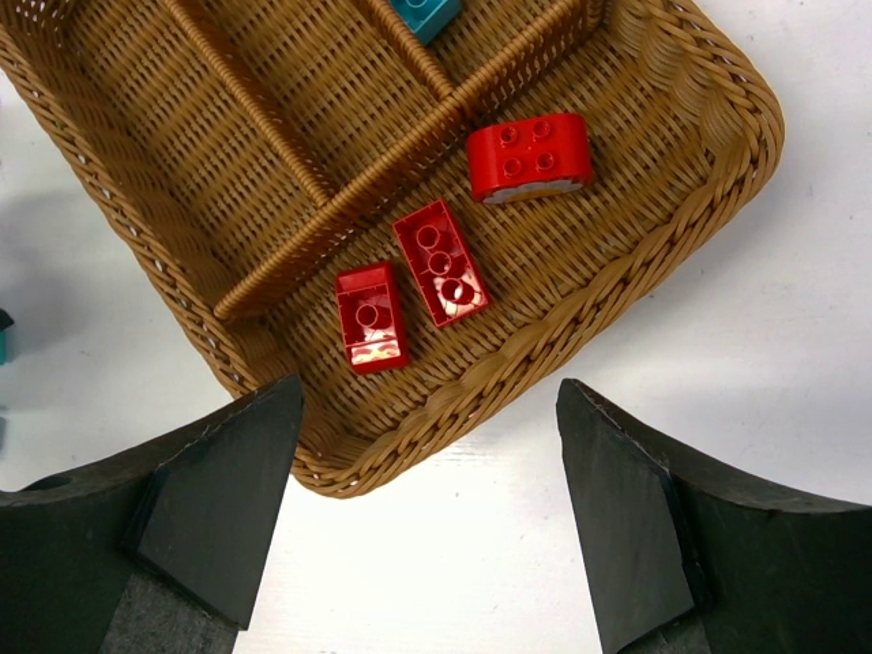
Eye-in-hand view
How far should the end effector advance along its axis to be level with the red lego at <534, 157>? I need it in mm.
151 mm.
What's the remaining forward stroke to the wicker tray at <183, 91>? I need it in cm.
25.6 cm.
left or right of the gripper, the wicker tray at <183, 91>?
Left.
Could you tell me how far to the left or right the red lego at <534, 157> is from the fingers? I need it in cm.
Right 4.7 cm.
